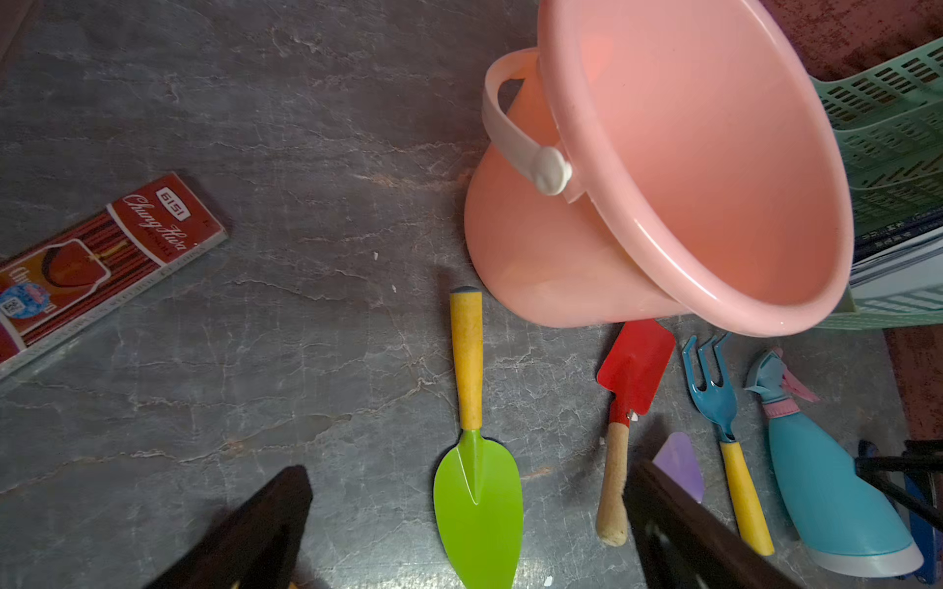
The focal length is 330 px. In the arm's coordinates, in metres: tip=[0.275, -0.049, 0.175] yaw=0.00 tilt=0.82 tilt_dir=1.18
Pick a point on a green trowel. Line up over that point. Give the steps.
Green trowel: pixel (476, 489)
Spot straight below the gripper: (381, 426)
Gap right in the picture ≈ 0.074 m
Gap up in the picture ≈ -0.045 m
Picture right, in the arm's axes = (cos(yaw), sin(yaw)) = (cos(0.00), sin(0.00)) = (1.000, 0.000)
Picture up, in the arm's axes = (-sin(yaw), cos(yaw)) = (0.000, 1.000)
Move = gap right × picture right + gap up × picture up = 0.074 × (1.000, 0.000) + (-0.045) × (0.000, 1.000) = (0.074, -0.045) m
Target = tip + move = (0.275, -0.049) + (0.074, -0.045) = (0.349, -0.094) m
Length of the move = √(0.074² + (-0.045)²) = 0.087 m
Already lined up (within 0.02 m)? 0.087 ≥ 0.02, so no
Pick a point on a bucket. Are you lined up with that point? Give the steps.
Bucket: pixel (715, 226)
Spot straight below the gripper: (381, 426)
Gap right in the picture ≈ 0.200 m
Gap up in the picture ≈ 0.127 m
Picture right, in the arm's axes = (cos(yaw), sin(yaw)) = (cos(0.00), sin(0.00)) = (1.000, 0.000)
Picture up, in the arm's axes = (-sin(yaw), cos(yaw)) = (0.000, 1.000)
Move = gap right × picture right + gap up × picture up = 0.200 × (1.000, 0.000) + 0.127 × (0.000, 1.000) = (0.200, 0.127) m
Target = tip + move = (0.275, -0.049) + (0.200, 0.127) = (0.475, 0.078) m
Length of the move = √(0.200² + 0.127²) = 0.237 m
Lined up (within 0.02 m)? 0.237 ≥ 0.02, so no
